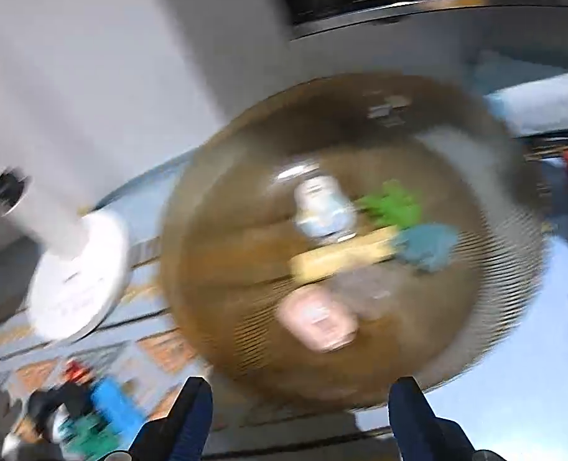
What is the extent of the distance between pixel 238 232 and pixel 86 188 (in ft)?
0.744

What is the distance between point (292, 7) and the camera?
19.3 cm

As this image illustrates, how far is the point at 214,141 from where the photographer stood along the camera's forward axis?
0.318m

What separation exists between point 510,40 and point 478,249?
0.736ft

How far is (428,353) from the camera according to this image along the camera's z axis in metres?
0.236

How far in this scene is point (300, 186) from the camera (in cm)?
34.3

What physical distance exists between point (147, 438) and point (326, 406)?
12.2cm

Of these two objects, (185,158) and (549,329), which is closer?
(549,329)

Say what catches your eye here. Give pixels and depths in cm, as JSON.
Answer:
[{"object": "bowl", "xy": [343, 245], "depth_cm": 28.1}]

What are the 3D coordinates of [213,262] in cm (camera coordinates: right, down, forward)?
(-5.6, 2.5, 30.1)

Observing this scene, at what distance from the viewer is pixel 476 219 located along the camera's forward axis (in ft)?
0.911

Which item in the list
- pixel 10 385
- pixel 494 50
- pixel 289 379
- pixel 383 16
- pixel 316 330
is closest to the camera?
pixel 383 16

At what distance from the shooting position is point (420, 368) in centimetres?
23.1

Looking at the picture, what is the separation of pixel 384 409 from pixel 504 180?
18.6 cm

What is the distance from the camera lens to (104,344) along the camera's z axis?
12.90 inches

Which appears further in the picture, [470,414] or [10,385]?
[10,385]

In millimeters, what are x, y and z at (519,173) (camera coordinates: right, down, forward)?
(159, -45, 225)

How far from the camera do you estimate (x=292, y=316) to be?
0.880 feet
